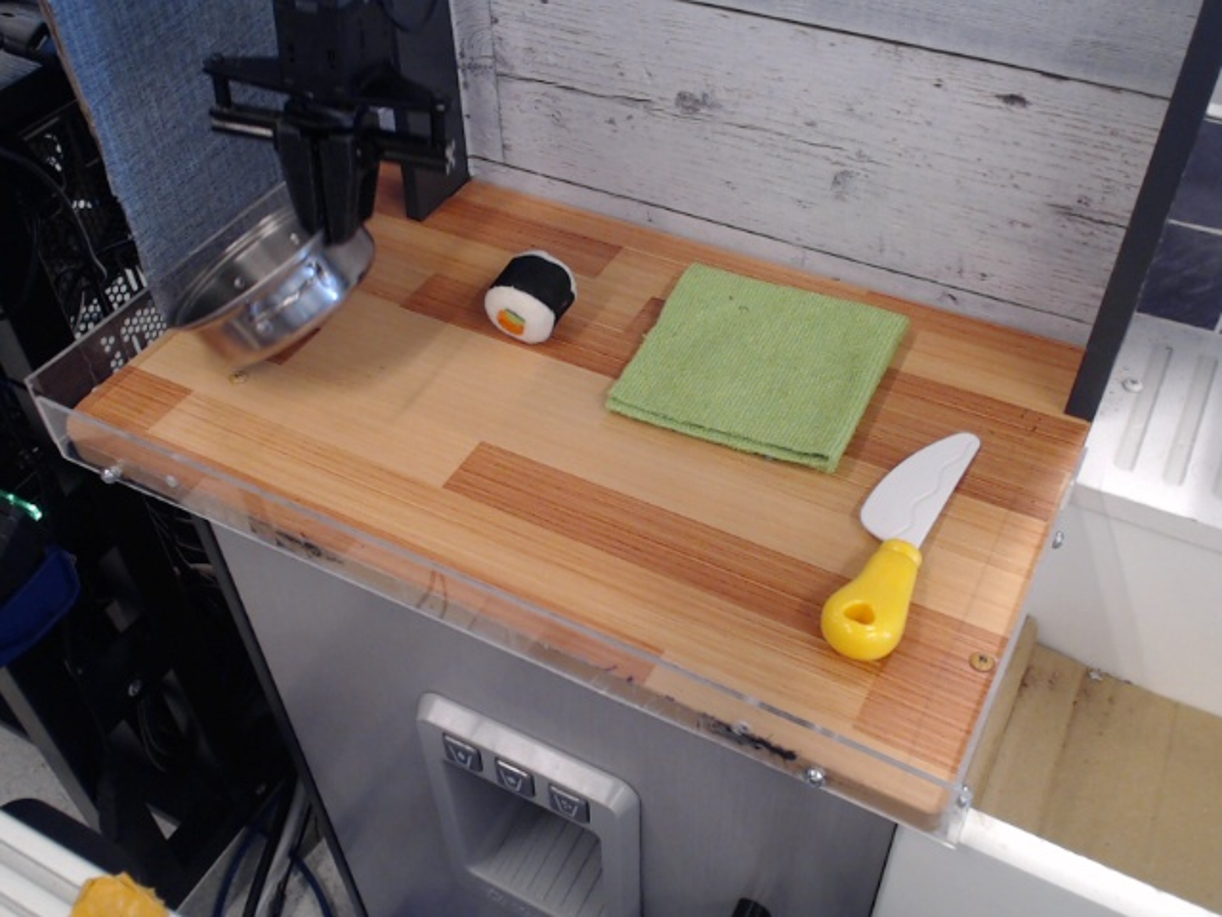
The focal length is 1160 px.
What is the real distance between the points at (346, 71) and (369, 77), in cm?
2.2
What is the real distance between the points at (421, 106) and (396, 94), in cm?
1.4
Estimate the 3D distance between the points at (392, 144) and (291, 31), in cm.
5.6
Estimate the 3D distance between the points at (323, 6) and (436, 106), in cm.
5.4
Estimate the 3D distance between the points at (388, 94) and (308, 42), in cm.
3.5
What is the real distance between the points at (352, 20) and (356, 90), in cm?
2.7
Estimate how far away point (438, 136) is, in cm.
46.3
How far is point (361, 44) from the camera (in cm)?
45.3
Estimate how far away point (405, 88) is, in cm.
46.1
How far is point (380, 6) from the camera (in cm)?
46.4
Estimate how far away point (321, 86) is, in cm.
45.0
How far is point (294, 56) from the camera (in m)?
0.44
